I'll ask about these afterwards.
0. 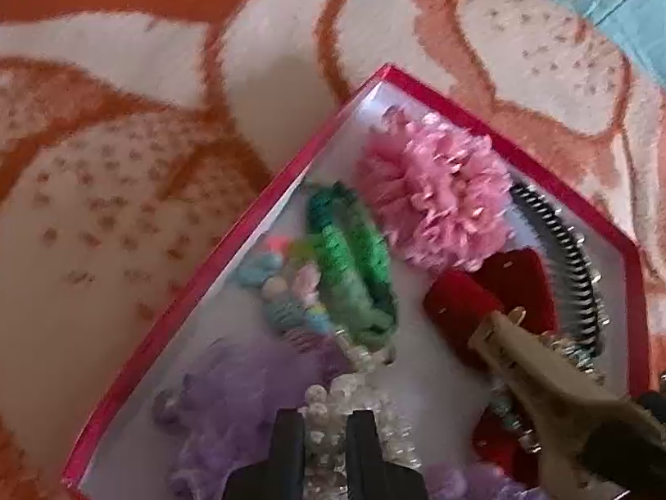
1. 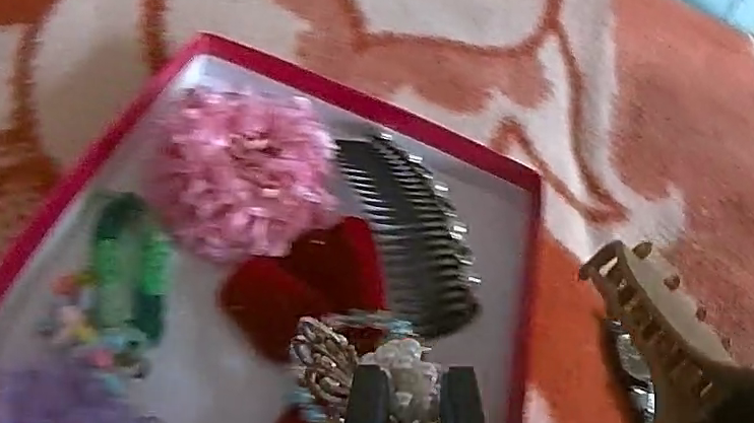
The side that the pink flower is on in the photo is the left.
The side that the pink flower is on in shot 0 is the right.
